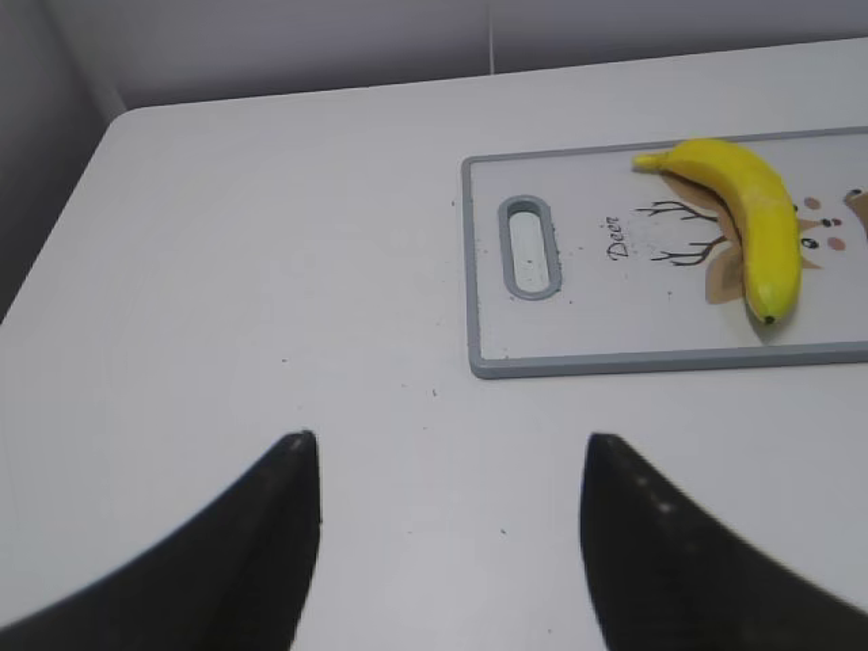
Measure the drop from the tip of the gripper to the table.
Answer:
I'd estimate 9.2 in.
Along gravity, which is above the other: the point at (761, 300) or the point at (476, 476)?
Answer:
The point at (761, 300) is higher.
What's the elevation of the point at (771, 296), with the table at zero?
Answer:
Its height is 1.3 in.
